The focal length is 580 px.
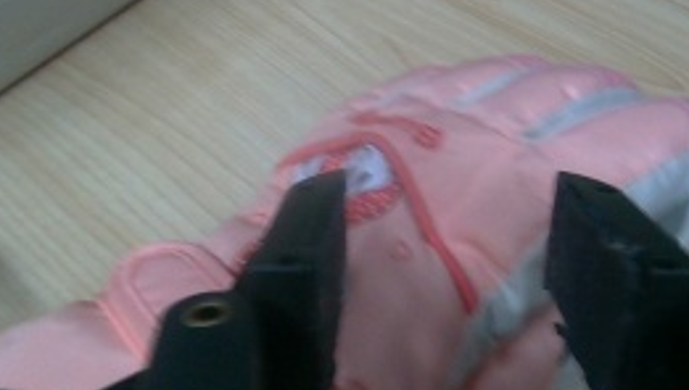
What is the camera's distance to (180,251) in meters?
0.135

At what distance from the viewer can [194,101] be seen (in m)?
0.263

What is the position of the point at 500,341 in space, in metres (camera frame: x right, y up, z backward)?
(0.033, -0.031, -0.119)

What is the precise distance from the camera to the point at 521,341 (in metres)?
0.122

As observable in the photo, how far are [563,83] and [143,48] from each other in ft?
0.666

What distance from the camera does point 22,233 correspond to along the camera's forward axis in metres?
0.234

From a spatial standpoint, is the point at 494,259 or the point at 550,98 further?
the point at 550,98

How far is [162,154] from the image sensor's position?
0.249 meters

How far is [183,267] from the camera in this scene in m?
0.128

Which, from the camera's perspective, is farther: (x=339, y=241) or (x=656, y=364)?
(x=339, y=241)

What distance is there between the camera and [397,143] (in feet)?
0.492

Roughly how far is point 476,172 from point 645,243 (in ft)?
0.206

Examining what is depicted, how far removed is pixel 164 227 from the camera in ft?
0.756

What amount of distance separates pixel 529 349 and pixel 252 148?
157 millimetres

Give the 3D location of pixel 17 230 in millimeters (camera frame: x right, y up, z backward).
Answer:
(-128, -14, -235)

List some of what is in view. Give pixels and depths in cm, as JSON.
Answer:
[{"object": "pink glove", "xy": [428, 162], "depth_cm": 14.1}]

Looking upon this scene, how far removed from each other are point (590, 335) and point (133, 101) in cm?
23.4

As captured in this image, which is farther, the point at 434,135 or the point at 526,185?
the point at 434,135
